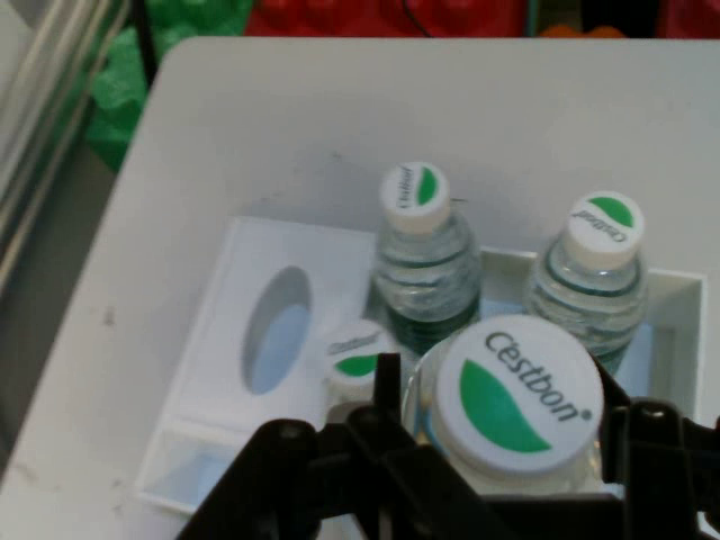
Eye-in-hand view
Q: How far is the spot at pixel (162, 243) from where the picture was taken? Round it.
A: 58 cm.
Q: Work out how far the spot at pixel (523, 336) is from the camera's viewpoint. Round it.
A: Estimated at 16 cm.
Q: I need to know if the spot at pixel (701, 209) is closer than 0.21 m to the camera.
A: No
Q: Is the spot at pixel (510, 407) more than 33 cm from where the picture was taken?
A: No
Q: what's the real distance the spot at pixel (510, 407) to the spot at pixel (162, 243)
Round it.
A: 48 cm or so.
